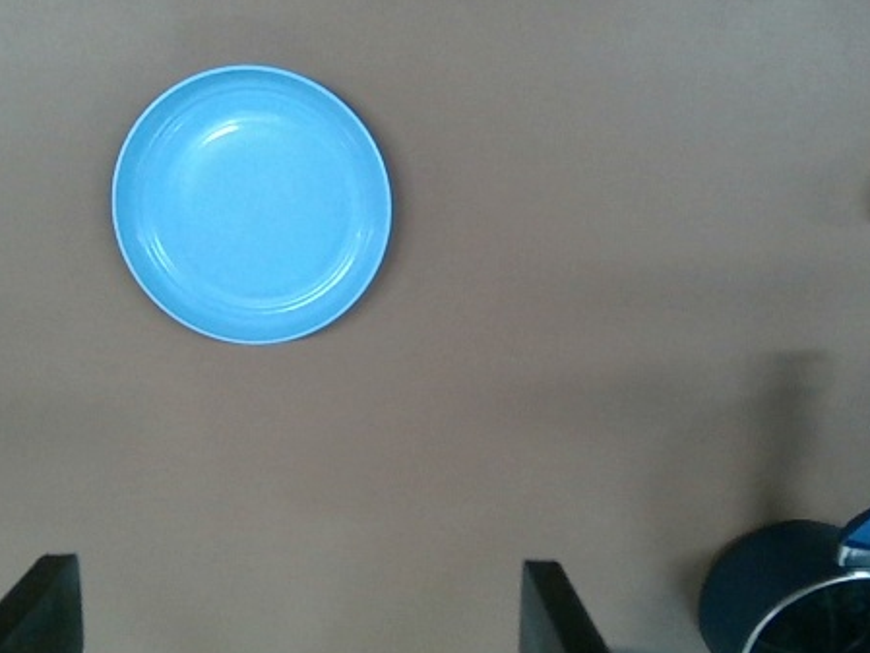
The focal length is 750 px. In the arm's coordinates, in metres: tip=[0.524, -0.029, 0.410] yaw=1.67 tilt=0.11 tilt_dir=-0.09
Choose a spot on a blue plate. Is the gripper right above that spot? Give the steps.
Blue plate: pixel (250, 204)
Going straight down, the gripper lands at: (348, 263)
Error right in the picture ≈ -0.070 m
Error up in the picture ≈ 0.044 m
Picture right, in the arm's axes = (cos(yaw), sin(yaw)) = (cos(1.67), sin(1.67)) = (-0.099, 0.995)
Picture up, in the arm's axes = (-sin(yaw), cos(yaw)) = (-0.995, -0.099)
Move = error right × picture right + error up × picture up = -0.070 × (-0.099, 0.995) + 0.044 × (-0.995, -0.099) = (-0.037, -0.074) m
Target = tip + move = (0.524, -0.029) + (-0.037, -0.074) = (0.487, -0.103) m
Length of the move = √((-0.037)² + (-0.074)²) = 0.083 m
Lined up (within 0.02 m)? 0.083 ≥ 0.02, so no
